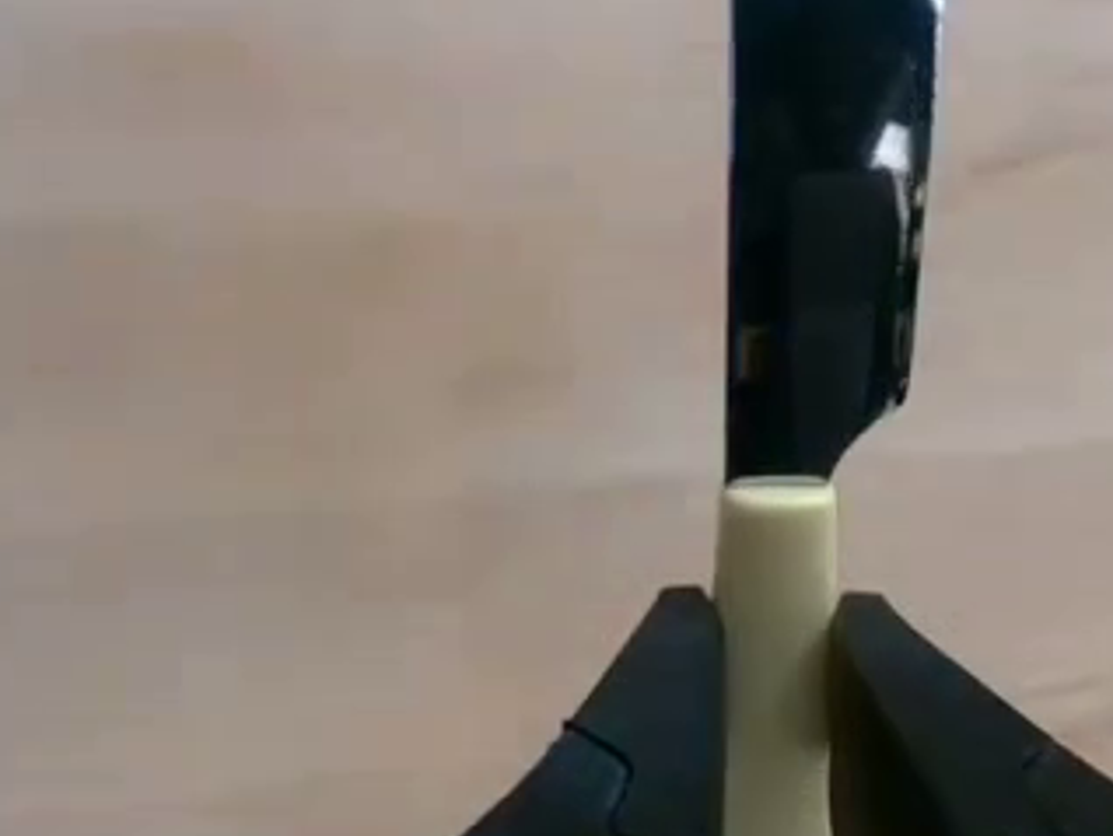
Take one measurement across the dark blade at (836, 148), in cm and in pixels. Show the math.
True span ≈ 1.6 cm
Opposite edges: (733, 146), (929, 150)
Span in the image = √((929 - 733)² + (150 - 146)²) = 196 px
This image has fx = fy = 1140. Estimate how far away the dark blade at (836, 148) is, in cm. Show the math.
Distance from the camera = focal length · true span / span in the image = 1140 · 1.6 / 196 = 9.3 cm
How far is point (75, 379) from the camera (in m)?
0.166
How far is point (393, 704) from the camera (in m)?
0.189
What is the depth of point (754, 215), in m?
0.093
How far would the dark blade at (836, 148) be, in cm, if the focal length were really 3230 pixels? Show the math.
Distance from the camera = focal length · true span / span in the image = 3230 · 1.6 / 196 = 26.4 cm
